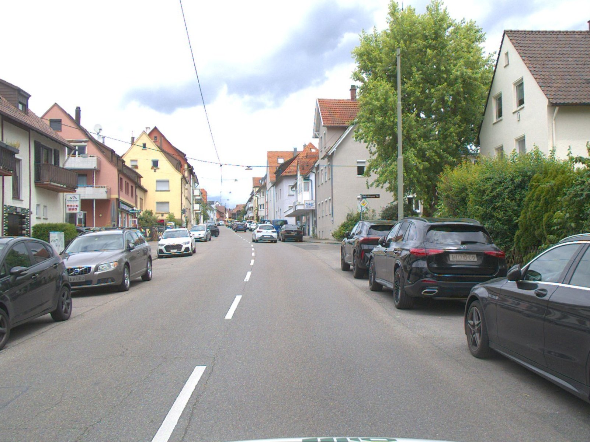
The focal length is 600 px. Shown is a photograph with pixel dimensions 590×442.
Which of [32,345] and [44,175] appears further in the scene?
[44,175]

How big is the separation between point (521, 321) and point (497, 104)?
29758 millimetres

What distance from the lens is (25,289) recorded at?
28.2ft

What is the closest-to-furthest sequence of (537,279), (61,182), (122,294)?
(537,279), (122,294), (61,182)

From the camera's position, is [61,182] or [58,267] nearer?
[58,267]

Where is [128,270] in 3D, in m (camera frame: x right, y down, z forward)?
(-4.10, 1.17, 14.91)

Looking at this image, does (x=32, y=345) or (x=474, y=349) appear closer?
(x=474, y=349)

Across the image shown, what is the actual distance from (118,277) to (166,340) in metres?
7.06

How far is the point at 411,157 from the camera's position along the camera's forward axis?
32.1 m

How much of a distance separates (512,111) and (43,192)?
83.6ft

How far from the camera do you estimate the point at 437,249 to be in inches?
398

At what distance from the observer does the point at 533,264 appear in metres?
5.86

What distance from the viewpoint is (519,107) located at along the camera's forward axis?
30470 mm

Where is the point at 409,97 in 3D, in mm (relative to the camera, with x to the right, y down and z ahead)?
(7212, -7413, 37263)

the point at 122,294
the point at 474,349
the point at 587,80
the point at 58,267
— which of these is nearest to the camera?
the point at 474,349

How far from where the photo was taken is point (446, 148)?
33.5 metres

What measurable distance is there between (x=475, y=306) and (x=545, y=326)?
1.74 meters

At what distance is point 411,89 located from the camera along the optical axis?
33.2 m

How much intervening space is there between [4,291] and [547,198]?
40.3 ft

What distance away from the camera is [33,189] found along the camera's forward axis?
31.6 meters

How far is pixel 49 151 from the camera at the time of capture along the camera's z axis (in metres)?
34.7

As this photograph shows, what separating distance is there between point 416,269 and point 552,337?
4.94m

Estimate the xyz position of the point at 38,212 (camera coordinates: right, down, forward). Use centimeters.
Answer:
(-1377, -46, 3264)
